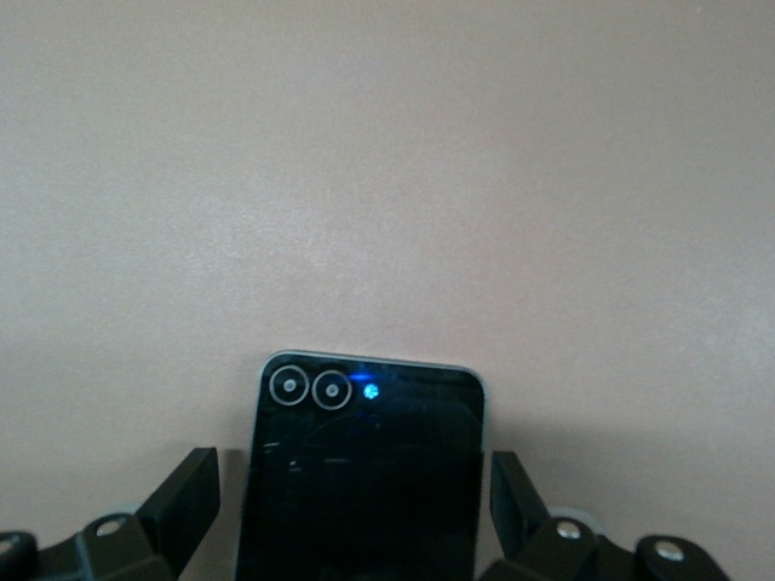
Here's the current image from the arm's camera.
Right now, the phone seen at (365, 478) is 1.4 centimeters from the gripper tips.
